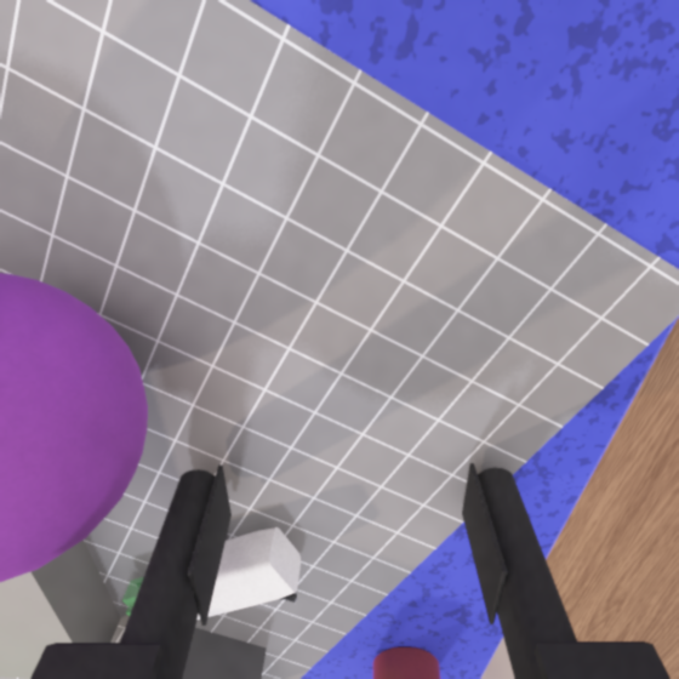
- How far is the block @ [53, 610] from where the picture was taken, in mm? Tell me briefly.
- Seen from the camera, the block @ [53, 610] lies at a depth of 141 mm.
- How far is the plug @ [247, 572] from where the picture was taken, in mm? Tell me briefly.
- Seen from the camera, the plug @ [247, 572] lies at a depth of 138 mm.
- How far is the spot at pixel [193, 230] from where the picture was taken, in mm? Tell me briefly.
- Seen from the camera, the spot at pixel [193, 230] lies at a depth of 103 mm.
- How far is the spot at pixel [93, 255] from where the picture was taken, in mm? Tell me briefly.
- Seen from the camera, the spot at pixel [93, 255] lies at a depth of 107 mm.
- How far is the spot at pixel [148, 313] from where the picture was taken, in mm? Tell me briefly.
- Seen from the camera, the spot at pixel [148, 313] lies at a depth of 113 mm.
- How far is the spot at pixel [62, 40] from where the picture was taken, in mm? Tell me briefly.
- Seen from the camera, the spot at pixel [62, 40] lies at a depth of 86 mm.
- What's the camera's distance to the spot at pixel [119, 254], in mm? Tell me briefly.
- The depth of the spot at pixel [119, 254] is 106 mm.
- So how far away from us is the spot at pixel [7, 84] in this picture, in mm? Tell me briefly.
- The spot at pixel [7, 84] is at a depth of 90 mm.
